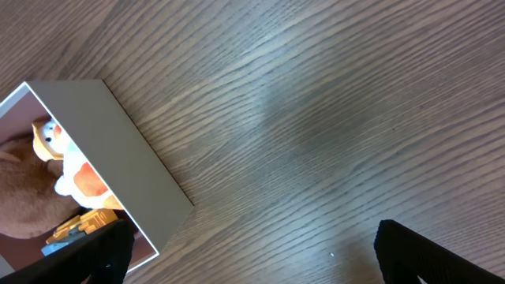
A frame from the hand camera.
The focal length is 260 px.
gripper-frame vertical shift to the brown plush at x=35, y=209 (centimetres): down: 12
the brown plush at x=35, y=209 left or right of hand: left
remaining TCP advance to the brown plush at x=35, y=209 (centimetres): 15
